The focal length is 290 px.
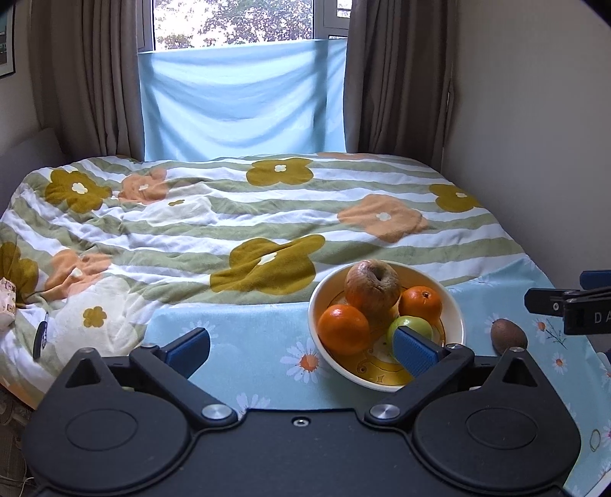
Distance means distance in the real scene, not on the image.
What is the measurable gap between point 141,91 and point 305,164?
0.997 meters

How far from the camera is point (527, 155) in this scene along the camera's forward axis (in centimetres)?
76.2

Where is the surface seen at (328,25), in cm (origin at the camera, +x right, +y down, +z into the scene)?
(14.2, -123.1, 106.8)

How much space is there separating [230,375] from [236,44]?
4.954ft

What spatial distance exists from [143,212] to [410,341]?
1026 millimetres

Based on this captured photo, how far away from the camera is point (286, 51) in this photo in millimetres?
1148

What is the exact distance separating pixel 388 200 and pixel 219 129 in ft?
3.254

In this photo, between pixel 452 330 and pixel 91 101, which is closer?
pixel 452 330

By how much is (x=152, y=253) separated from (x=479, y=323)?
80.9 centimetres

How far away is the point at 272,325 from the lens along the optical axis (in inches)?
13.97

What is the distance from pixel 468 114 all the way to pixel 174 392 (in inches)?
58.81

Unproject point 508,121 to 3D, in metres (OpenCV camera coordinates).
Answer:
(0.841, -0.580, 0.810)

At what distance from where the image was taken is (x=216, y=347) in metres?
0.328

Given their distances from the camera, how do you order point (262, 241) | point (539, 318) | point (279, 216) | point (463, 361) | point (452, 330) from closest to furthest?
point (463, 361), point (452, 330), point (539, 318), point (262, 241), point (279, 216)

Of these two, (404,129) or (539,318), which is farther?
(404,129)

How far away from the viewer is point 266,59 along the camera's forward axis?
3.818ft

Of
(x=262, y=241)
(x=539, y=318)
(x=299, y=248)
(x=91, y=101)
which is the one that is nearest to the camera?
(x=539, y=318)

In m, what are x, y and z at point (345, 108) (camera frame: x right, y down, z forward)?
(0.228, -0.803, 1.291)

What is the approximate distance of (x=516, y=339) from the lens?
28.7 cm

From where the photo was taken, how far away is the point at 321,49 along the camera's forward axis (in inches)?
45.36

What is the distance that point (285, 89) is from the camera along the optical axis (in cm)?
128.5

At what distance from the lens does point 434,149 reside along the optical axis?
1326 millimetres

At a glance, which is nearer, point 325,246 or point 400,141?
point 325,246
